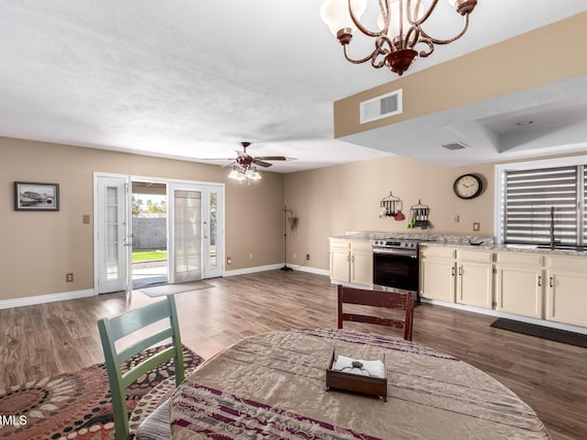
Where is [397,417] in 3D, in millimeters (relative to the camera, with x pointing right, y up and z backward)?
(314, -599, -953)

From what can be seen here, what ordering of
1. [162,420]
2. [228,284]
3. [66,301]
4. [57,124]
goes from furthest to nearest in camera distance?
1. [228,284]
2. [66,301]
3. [57,124]
4. [162,420]

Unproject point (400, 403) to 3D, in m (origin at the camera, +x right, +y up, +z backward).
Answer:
(0.35, -0.60, -1.03)

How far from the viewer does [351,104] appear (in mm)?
2937

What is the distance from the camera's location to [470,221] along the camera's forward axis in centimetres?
492

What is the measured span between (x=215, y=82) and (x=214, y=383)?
243 centimetres

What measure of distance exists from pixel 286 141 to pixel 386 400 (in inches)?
164

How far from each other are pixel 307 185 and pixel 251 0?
5822mm

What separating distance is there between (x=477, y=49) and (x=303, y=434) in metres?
2.53

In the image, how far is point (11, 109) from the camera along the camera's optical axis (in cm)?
328

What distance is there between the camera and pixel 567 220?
423 cm

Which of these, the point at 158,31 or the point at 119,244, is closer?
the point at 158,31

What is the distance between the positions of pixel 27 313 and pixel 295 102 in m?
4.54

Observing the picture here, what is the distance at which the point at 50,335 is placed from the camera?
3439 millimetres

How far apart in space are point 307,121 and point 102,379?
131 inches

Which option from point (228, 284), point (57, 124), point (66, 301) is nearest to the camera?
point (57, 124)

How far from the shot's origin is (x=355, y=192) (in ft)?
21.3

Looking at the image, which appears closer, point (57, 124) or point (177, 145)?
point (57, 124)

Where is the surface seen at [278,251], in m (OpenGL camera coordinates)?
(-0.41, -0.82, -7.95)

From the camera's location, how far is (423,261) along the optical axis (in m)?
4.90

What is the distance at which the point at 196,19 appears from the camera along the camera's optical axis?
184 centimetres

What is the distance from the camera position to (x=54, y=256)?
15.6 feet

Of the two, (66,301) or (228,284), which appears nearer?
(66,301)
